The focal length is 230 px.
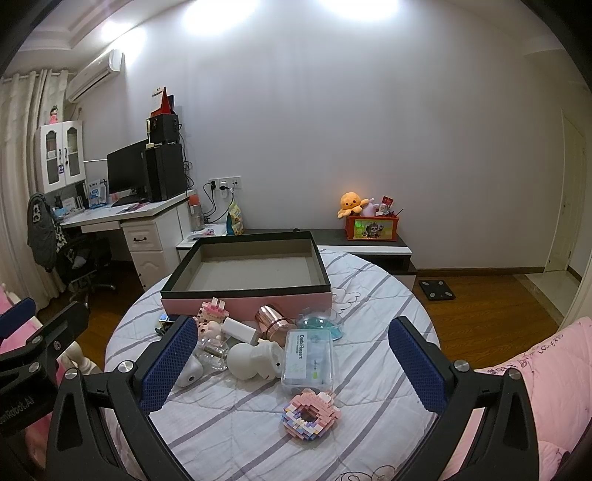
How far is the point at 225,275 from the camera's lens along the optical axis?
47.5 cm

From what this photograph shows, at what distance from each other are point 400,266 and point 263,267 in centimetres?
106.4

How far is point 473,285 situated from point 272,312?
78.52 inches

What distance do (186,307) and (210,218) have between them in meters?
1.425

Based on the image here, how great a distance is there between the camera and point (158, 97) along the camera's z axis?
1.054 m

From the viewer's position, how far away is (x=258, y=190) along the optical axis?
154.1 cm

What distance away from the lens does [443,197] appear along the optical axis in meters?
1.402

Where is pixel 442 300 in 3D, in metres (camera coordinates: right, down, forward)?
(1.099, 0.336, 1.382)

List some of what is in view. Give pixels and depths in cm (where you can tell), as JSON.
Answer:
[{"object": "pink brick-built ring", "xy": [309, 414]}, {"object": "copper-coloured cup", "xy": [272, 319], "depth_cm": 30.5}]

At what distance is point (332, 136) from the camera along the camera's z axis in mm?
1335

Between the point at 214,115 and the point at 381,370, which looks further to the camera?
the point at 214,115

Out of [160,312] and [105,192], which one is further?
[105,192]

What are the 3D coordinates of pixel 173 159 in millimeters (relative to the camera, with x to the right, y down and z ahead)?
(-798, -641, 1303)

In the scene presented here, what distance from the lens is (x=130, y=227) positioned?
3.754 feet

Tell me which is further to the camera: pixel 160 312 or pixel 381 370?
pixel 160 312

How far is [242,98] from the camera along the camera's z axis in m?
1.259

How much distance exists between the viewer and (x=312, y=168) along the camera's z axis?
1443 mm

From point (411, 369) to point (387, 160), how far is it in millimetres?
1568
